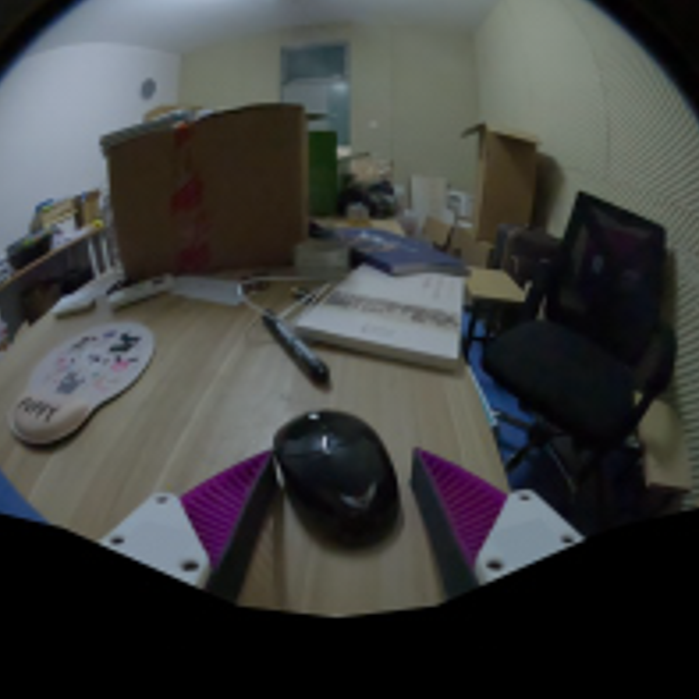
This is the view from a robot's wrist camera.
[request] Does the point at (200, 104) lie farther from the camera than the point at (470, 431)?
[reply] yes
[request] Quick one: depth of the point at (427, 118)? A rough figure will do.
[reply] 2722 millimetres
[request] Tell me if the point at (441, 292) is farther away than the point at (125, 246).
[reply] no
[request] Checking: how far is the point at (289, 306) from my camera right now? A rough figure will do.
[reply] 416 millimetres
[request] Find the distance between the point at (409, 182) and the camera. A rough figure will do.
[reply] 2927 millimetres
